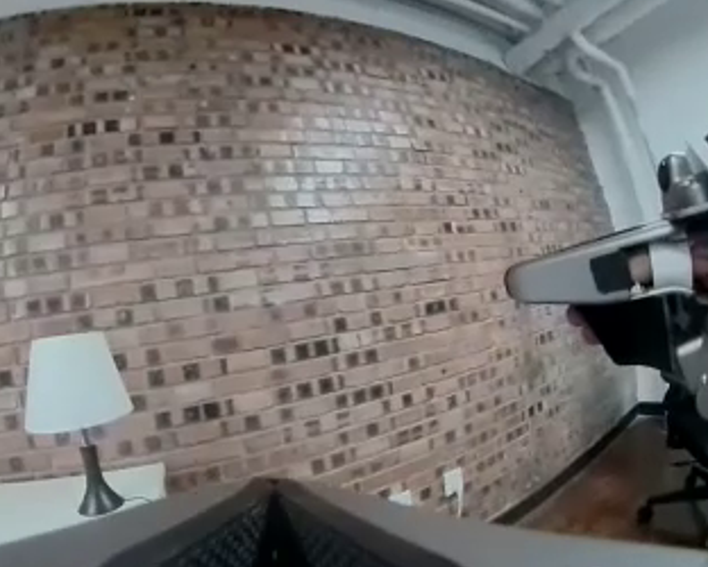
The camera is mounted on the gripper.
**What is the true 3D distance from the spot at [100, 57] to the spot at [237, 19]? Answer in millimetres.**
approximately 555 millimetres

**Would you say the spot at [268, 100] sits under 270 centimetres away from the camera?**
yes

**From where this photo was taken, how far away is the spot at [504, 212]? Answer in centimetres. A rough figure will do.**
approximately 165 centimetres

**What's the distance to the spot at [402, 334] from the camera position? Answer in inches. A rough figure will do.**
approximately 48 inches

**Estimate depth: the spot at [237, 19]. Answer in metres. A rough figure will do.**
approximately 1.13 metres

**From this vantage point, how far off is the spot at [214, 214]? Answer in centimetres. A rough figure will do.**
approximately 95 centimetres

